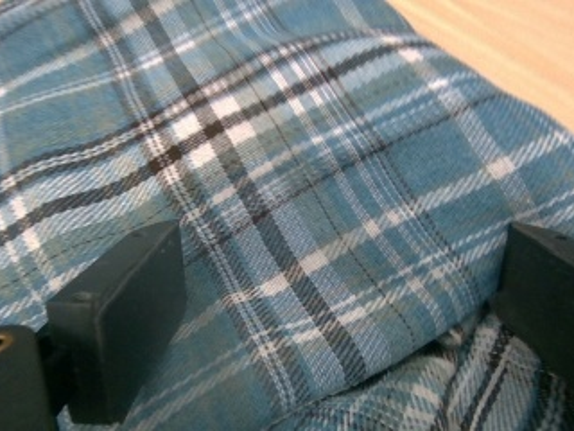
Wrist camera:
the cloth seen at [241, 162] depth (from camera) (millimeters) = 100
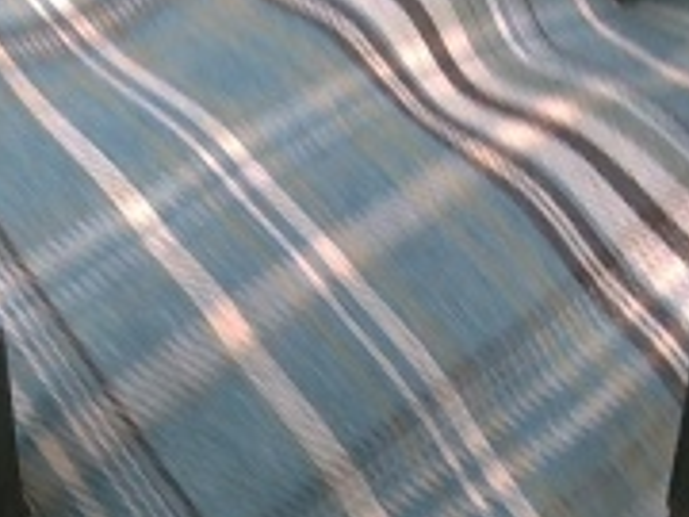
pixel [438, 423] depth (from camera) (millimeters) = 111
